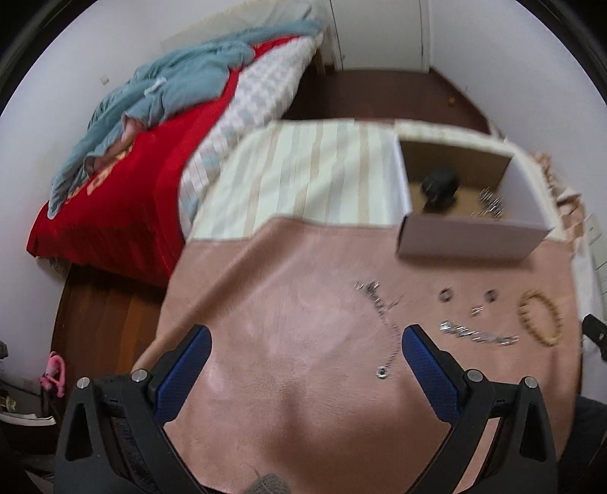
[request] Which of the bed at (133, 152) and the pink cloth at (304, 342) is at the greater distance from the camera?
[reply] The bed.
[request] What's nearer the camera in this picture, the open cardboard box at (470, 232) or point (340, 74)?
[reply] The open cardboard box at (470, 232).
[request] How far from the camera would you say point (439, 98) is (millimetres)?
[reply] 1172 millimetres.
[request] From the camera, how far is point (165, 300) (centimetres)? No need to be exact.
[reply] 26 centimetres.
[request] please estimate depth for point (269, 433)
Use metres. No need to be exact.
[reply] 0.17 metres.
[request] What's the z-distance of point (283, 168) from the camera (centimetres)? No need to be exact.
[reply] 33 centimetres.
